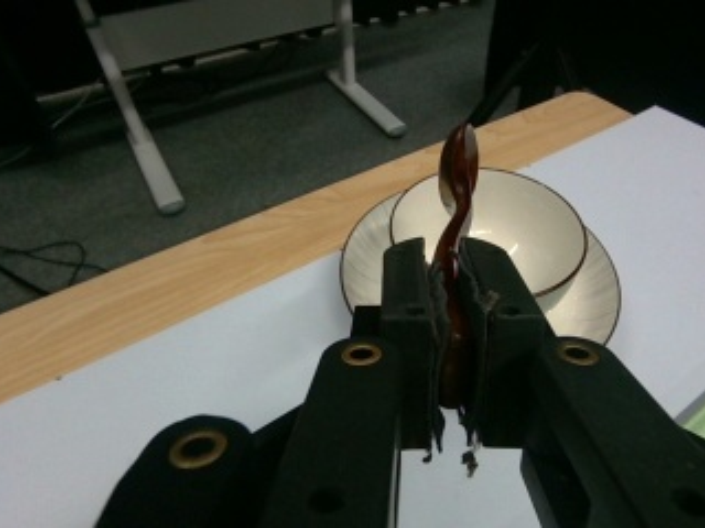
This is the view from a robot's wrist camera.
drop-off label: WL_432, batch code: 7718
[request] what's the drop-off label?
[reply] it's WL_432
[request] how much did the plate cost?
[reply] i can't tell the plate's price from a photo.
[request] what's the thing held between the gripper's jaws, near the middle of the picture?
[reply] it's a shiny dark reddish-brown spoon.
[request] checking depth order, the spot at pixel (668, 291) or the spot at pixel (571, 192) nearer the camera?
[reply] The spot at pixel (668, 291).
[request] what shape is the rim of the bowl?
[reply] the bowl's rim is round.
